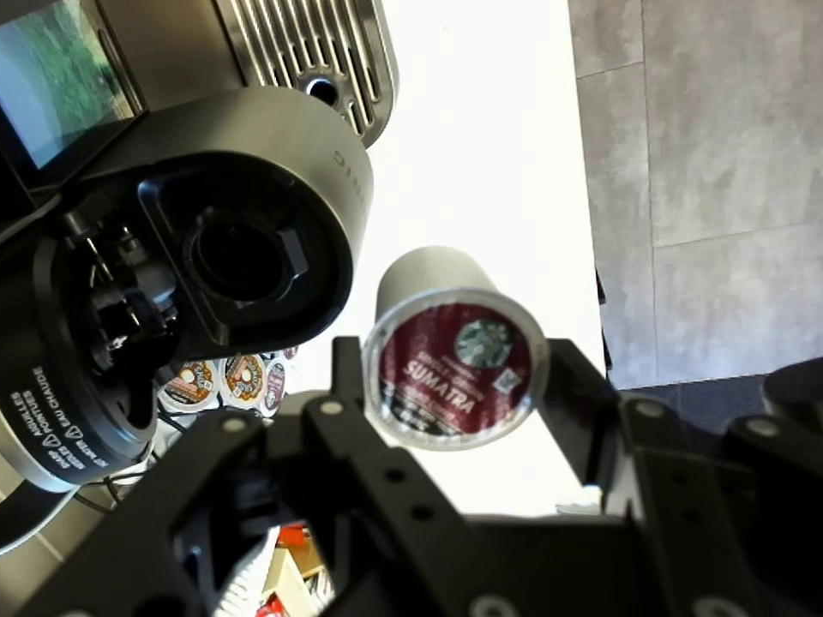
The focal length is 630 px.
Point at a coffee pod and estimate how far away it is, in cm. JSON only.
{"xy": [457, 354], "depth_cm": 14.9}
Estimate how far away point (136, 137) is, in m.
0.33
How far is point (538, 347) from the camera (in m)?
0.15
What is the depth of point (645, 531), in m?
0.09
